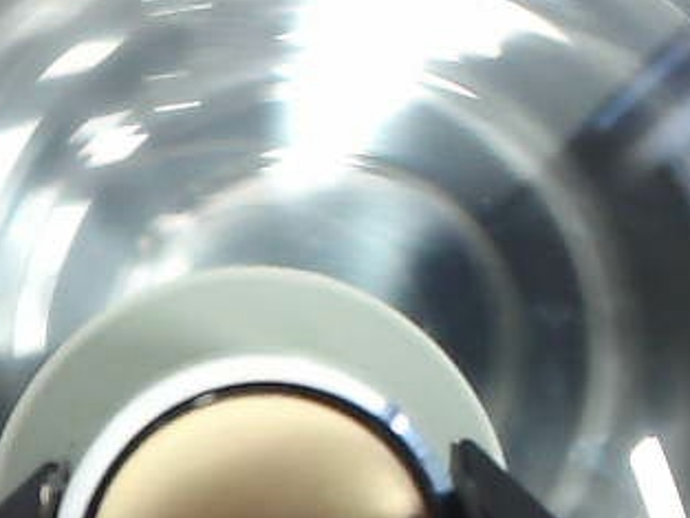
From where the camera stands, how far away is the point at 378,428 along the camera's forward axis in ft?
0.369

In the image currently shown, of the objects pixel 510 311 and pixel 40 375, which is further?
pixel 510 311

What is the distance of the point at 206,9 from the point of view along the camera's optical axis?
0.214 metres

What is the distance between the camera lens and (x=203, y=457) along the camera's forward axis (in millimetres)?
109

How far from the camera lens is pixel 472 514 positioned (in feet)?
0.354

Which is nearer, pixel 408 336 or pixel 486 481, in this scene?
pixel 486 481

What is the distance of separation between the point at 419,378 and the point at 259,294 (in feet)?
0.099

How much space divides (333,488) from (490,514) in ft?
0.055

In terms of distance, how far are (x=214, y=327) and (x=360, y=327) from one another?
0.079 feet

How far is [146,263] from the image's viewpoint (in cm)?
28.6

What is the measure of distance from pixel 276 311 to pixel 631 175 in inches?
4.80

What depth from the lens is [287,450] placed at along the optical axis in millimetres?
111

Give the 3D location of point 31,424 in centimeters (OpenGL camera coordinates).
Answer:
(-4.3, -2.3, -13.7)

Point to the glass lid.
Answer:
(267, 150)

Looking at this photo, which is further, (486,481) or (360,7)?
(360,7)

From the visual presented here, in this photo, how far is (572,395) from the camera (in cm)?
31.8

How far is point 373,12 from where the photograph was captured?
21.8cm

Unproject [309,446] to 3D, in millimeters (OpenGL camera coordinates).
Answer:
(-4, -21, -111)
